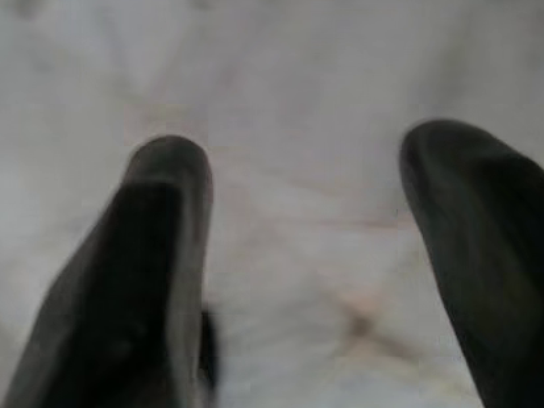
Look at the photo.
Prompt: Is the surface at 216,316 nearer the camera than the surface at 484,140, or is it the reverse?
Response: surface at 484,140

Prompt: I'd like the distance from the camera to the surface at 336,406. I need it in millimeters. Digits only.
Response: 629

Prompt: Straight-line distance, the surface at 300,244 to the surface at 299,394 (millimeters)? Digits only.
Response: 170

Prompt: What's the z-distance of the surface at 148,19 from the camera (millimeters)? Digits only.
Response: 711

Prompt: Compute the depth of the surface at 378,362 in camera coordinates. I need it in millimeters. Digits only.
Response: 640

